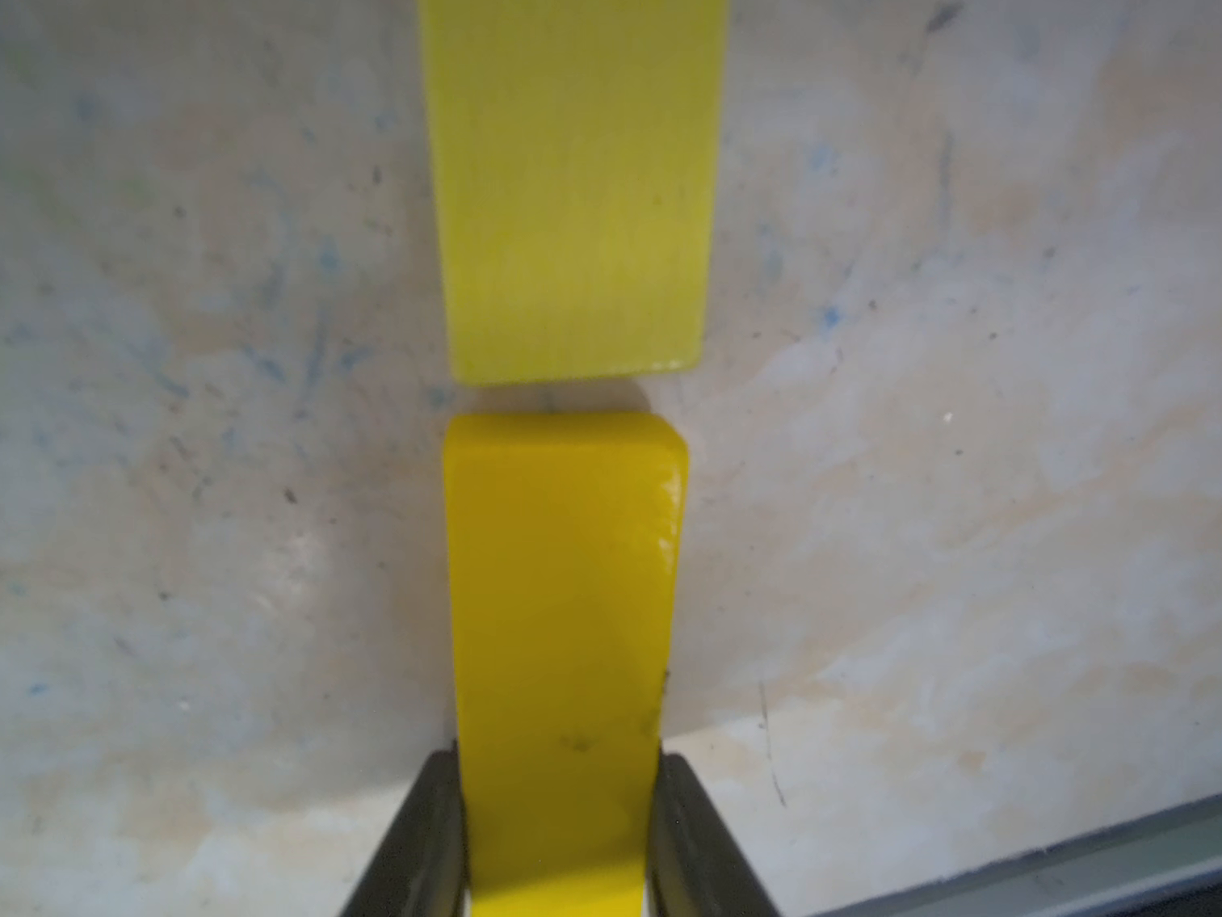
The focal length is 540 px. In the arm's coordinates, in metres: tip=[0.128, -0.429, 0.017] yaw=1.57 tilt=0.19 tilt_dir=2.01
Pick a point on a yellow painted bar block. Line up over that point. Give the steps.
Yellow painted bar block: at (578, 709)
Going straight down, the gripper lands at: (541, 769)
Error right in the image ~ 0.003 m
Error up in the image ~ 0.026 m
Image right, in the arm's axes = (cos(yaw), sin(yaw)) = (cos(1.57), sin(1.57)) = (0.001, 1.000)
Image up, in the arm's axes = (-sin(yaw), cos(yaw)) = (-1.000, 0.001)
Move = error right * image right + error up * image up = 0.003 * (0.001, 1.000) + 0.026 * (-1.000, 0.001) = (-0.026, 0.003) m
Goal = tip + move = (0.128, -0.429) + (-0.026, 0.003) = (0.102, -0.426) m
Length of the move = sqrt((-0.026)**2 + 0.003**2) = 0.026 m
Lined up before moving (within 0.02 m)? 0.026 >= 0.02, so no
